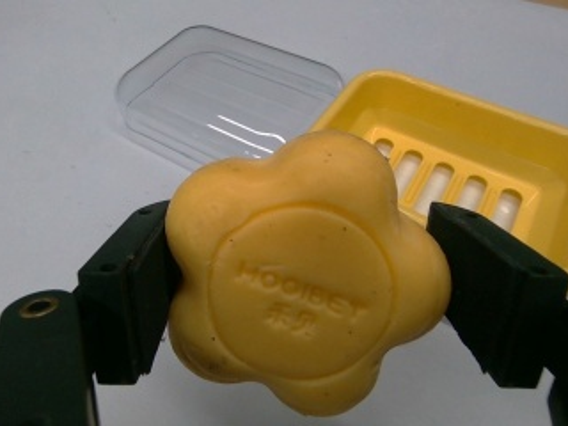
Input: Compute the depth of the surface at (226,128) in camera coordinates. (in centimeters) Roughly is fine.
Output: Around 24 cm.
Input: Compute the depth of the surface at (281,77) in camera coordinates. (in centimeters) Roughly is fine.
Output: Around 27 cm.
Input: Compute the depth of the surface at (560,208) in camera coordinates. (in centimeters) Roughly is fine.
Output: Around 19 cm.
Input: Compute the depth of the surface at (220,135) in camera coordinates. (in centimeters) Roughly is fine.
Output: Around 24 cm.
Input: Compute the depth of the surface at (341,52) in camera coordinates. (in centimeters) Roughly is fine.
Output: Around 29 cm.
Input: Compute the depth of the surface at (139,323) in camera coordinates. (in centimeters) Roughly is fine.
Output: Around 7 cm.
